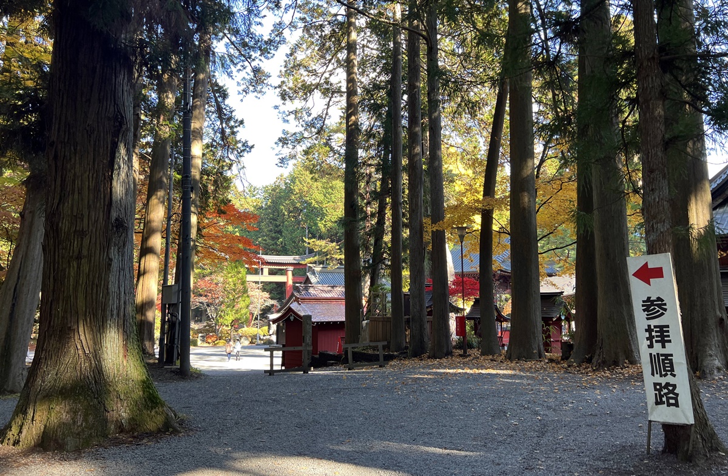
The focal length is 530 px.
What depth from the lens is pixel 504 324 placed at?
2758 cm

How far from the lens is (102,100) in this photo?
6027mm

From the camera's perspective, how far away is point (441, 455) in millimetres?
4816

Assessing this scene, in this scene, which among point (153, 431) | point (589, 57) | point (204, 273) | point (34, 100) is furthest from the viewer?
point (204, 273)

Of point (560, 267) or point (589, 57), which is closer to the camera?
point (589, 57)

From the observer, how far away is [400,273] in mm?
16906

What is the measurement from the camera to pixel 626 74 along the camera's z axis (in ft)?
17.9

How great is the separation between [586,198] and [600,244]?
1675 mm

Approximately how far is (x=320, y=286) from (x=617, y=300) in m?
21.6

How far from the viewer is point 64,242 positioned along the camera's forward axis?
571 centimetres

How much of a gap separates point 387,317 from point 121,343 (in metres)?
13.2

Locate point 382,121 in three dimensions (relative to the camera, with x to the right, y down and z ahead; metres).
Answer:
(0.69, -4.37, 19.80)

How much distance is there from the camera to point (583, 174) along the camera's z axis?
25.0 ft

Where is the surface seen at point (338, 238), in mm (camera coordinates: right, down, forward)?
(-2260, 0, 47344)

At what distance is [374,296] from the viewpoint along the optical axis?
21.9m

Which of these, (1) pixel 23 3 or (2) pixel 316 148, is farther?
(2) pixel 316 148

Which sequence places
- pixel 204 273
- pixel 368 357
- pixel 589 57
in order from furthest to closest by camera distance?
pixel 204 273 > pixel 368 357 > pixel 589 57

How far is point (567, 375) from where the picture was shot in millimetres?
9766

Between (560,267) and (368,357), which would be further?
(560,267)

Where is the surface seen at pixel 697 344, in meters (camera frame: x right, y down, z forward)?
(5.45, 1.74, 8.60)

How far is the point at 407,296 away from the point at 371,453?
16.4m

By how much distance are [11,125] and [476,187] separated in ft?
47.6

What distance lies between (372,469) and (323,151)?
66.5 ft
